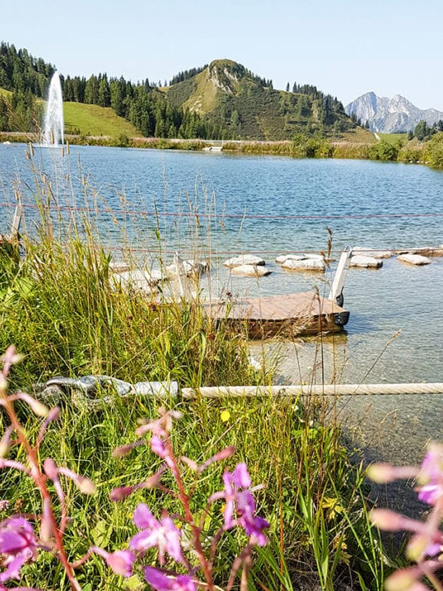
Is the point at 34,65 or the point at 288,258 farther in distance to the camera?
the point at 34,65

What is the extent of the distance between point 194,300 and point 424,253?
31.4 feet

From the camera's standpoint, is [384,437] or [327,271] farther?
[327,271]

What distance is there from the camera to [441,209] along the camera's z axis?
66.7 ft

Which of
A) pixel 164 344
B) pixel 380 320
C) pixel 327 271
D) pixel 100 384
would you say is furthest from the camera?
pixel 327 271

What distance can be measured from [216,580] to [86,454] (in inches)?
32.3

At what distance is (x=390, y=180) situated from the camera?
3231 cm

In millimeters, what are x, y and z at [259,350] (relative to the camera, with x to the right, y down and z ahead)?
(396, 569, 5765)

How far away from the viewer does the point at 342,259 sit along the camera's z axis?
271 inches

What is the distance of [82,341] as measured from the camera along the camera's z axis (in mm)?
3339

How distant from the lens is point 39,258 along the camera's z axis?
3956mm

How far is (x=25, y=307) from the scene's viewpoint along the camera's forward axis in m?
3.42

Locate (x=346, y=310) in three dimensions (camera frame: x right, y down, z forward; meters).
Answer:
(1.49, 0.18, 6.66)

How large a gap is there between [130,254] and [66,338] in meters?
0.78

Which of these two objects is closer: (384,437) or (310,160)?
(384,437)

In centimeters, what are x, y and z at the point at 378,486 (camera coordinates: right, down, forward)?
(94, 115, 331)

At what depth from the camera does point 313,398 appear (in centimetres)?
332

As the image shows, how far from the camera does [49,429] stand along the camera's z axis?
2521 millimetres

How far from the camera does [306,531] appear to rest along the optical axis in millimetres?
2233

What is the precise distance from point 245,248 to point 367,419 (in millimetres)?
8043

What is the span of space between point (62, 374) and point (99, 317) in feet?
1.30

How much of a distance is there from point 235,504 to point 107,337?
2571 millimetres

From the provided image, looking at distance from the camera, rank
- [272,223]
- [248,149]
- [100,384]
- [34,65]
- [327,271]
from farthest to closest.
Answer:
[248,149] > [34,65] > [272,223] > [327,271] > [100,384]
